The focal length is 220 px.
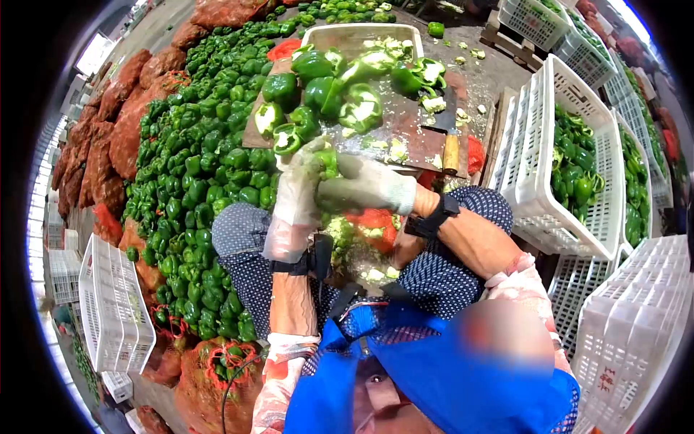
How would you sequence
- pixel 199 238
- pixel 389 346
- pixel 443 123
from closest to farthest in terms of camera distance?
1. pixel 389 346
2. pixel 443 123
3. pixel 199 238

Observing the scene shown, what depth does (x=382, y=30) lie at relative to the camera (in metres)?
0.51

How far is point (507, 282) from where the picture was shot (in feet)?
0.81

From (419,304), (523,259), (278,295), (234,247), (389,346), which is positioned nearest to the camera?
(389,346)

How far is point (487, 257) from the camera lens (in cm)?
26.7

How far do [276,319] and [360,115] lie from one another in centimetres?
40.0

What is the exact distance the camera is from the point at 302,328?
11.62 inches

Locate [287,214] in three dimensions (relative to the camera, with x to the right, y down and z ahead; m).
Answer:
(-0.103, -0.012, 0.276)

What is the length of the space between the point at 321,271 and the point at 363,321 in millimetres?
106

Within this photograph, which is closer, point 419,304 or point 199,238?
point 419,304

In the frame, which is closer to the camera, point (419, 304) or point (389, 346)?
point (389, 346)

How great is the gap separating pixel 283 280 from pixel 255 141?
0.36 meters

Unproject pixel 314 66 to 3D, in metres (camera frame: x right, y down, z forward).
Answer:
(-0.111, -0.336, 0.377)

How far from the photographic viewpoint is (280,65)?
1.532 feet

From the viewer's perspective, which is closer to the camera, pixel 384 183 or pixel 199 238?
pixel 384 183

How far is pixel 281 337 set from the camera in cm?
27.8

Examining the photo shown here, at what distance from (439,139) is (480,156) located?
13.33 inches

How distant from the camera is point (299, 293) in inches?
11.84

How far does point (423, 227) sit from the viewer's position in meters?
0.29

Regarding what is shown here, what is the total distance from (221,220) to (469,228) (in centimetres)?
38.0

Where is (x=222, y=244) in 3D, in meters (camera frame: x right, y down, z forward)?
(-0.243, 0.034, 0.318)

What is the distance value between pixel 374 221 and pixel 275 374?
51.9 centimetres

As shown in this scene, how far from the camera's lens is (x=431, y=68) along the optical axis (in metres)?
0.41
